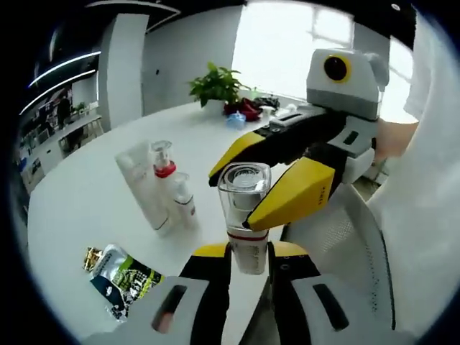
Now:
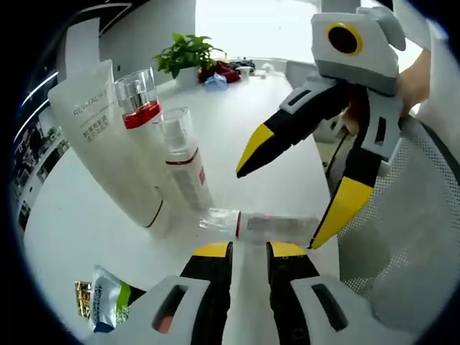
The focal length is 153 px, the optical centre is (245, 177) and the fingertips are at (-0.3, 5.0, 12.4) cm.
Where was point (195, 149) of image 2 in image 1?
[190, 197]
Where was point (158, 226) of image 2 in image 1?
[162, 230]
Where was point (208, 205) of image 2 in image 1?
[195, 226]
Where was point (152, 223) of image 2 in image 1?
[160, 227]
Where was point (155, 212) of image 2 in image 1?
[163, 222]
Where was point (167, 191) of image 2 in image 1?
[171, 212]
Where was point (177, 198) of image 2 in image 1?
[177, 217]
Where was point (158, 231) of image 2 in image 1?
[160, 233]
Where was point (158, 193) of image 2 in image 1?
[166, 212]
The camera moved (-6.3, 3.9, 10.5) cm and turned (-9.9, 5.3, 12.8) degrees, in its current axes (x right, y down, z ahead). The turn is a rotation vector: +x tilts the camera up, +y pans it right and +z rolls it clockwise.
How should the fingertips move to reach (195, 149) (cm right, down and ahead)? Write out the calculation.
Match in image 1: (190, 197)
Lens distortion: too large to triangulate
Estimated depth: about 13.3 cm
Right of the camera: about -4.6 cm
Down from the camera: about -2.5 cm
From the fingertips = (right, down, depth) - fingertips = (-4.6, -2.5, 13.3) - (-0.3, 5.0, 12.4) = (-4.3, -7.5, 0.9) cm
Between the fingers? no
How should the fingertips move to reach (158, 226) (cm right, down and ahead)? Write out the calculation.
Match in image 1: (162, 230)
Lens distortion: too large to triangulate
Estimated depth: about 14.3 cm
Right of the camera: about -9.6 cm
Down from the camera: about 5.4 cm
From the fingertips = (right, down, depth) - fingertips = (-9.6, 5.4, 14.3) - (-0.3, 5.0, 12.4) = (-9.3, 0.4, 1.9) cm
Between the fingers? no
